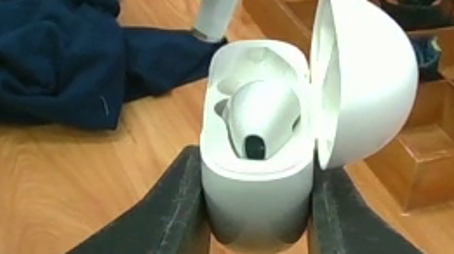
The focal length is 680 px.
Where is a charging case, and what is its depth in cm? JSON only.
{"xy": [357, 80], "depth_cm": 11.3}
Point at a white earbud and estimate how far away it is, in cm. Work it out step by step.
Pixel: (265, 108)
Edge pixels: (227, 120), (298, 120)
Span in the image = 298 − 227 = 71 px
Actual span ≈ 1.3 cm
Distance = focal length × actual span / span in the image = 680 × 1.3 / 71 = 12.5 cm
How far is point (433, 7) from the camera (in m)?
0.647
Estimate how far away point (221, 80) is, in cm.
13.6
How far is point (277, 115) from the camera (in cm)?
11.9
